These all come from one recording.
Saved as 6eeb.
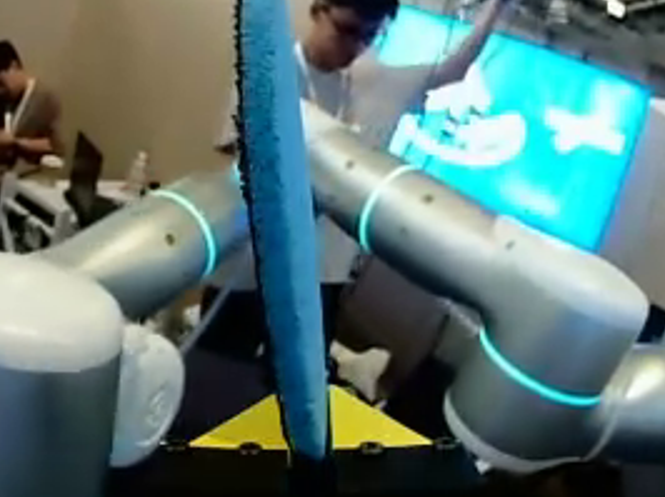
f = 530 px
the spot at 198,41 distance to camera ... 2.33 m
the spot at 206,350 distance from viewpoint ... 1.16 m
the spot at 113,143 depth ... 2.50 m
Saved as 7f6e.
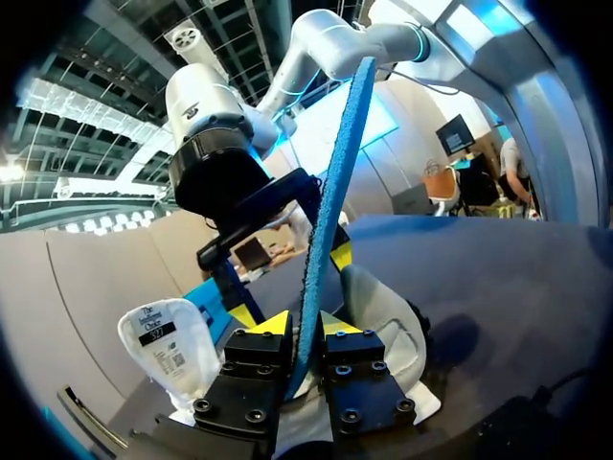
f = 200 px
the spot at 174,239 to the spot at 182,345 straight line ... 2.67 m
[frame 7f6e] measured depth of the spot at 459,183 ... 1.37 m
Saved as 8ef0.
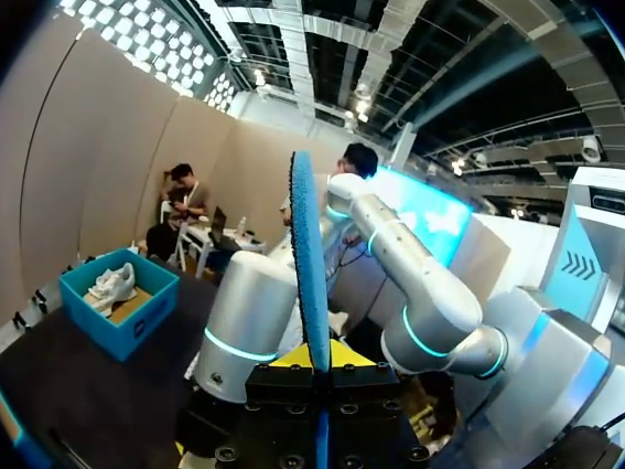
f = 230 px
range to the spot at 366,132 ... 6.83 m
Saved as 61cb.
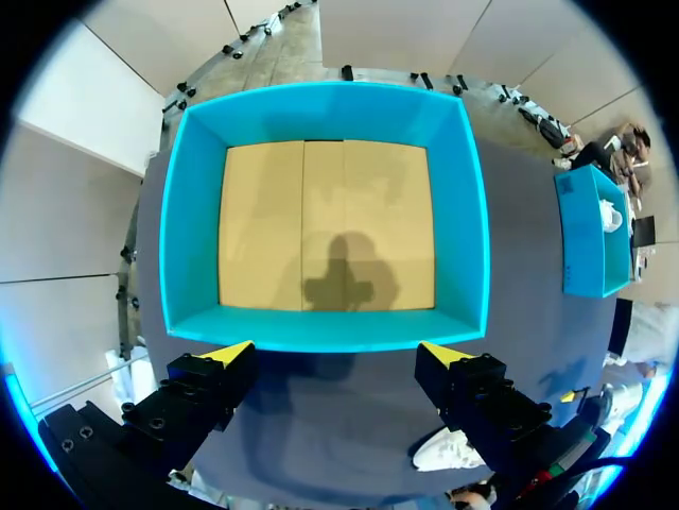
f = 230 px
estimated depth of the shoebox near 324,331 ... 0.25 m
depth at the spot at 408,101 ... 0.22 m
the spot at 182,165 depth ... 0.22 m
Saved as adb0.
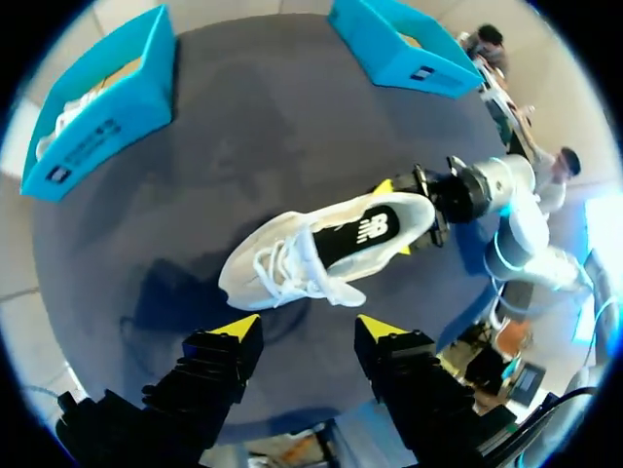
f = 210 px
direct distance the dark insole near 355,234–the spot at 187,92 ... 0.39 m
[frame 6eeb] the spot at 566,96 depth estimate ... 1.72 m
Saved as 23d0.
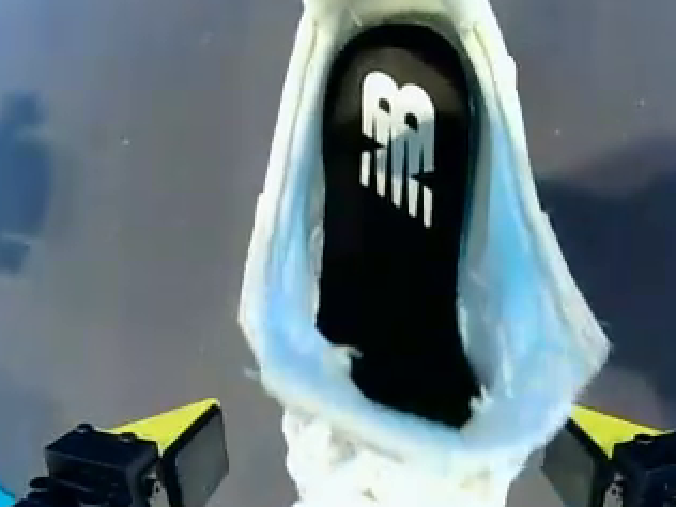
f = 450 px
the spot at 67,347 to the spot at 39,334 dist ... 0.03 m
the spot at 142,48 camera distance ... 0.24 m
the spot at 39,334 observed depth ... 0.28 m
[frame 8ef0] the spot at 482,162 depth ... 5.00 m
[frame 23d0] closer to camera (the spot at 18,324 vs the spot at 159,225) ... the spot at 159,225
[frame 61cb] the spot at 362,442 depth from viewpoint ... 0.34 m
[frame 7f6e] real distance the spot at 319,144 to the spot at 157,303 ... 1.99 m
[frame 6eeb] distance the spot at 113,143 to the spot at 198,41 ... 0.69 m
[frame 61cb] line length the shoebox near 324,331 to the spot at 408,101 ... 0.30 m
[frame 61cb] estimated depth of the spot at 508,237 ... 0.35 m
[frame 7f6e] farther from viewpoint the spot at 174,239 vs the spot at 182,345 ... the spot at 174,239
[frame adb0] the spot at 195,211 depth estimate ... 0.27 m
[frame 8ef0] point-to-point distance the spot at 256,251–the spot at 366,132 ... 6.20 m
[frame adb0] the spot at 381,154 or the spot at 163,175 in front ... the spot at 163,175
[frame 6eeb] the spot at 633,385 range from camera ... 0.40 m
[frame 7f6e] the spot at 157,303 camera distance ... 0.12 m
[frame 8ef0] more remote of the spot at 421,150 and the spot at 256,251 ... the spot at 421,150
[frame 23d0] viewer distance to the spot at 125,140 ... 0.25 m
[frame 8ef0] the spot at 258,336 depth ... 0.24 m
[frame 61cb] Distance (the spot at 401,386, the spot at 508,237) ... 0.35 m
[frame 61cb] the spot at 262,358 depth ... 0.34 m
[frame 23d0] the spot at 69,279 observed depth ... 0.27 m
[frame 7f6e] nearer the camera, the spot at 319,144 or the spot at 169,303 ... the spot at 169,303
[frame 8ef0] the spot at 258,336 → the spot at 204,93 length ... 6.92 m
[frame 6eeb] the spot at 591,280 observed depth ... 0.36 m
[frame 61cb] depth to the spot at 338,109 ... 0.25 m
